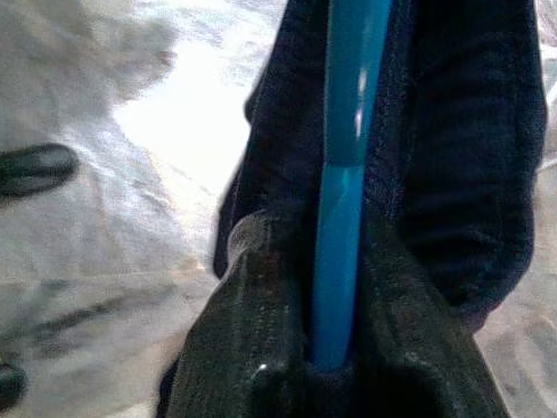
**What's the camera's distance to the surface at (88, 73) in cm?**
79.8

**Compare the depth of the surface at (22, 319) and the surface at (436, 141); which is closer to the camera?**
surface at (436, 141)

**Depth reading at the surface at (107, 280) in cm?**
71.8

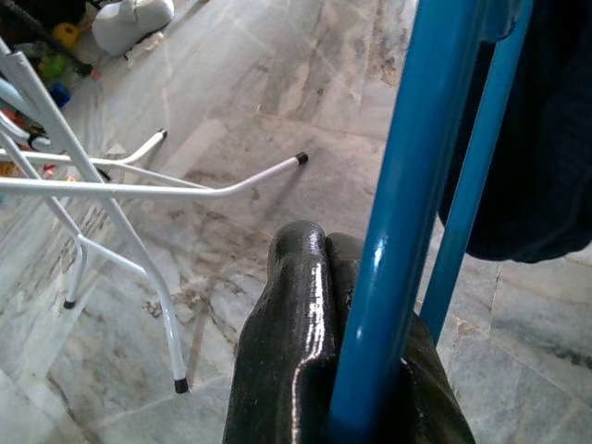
**What's the camera's distance to the surface at (178, 239) in cm?**
99.6

**Compare the depth of the surface at (210, 136) and the surface at (528, 339); which is closer to the camera?**
surface at (528, 339)

**Depth reading at the surface at (245, 66) in cm?**
118.4

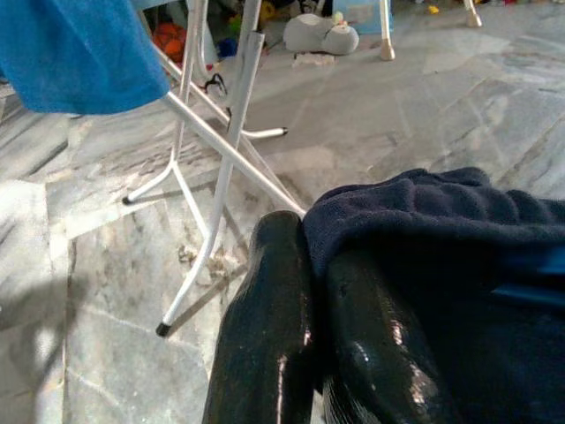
**What's the camera's distance to the surface at (403, 159) in cm?**
113.3

**Compare the depth of the surface at (100, 14) and the surface at (353, 223); which is closer to the camera?**
surface at (353, 223)

**Depth reading at the surface at (455, 121) in cm?**
123.5

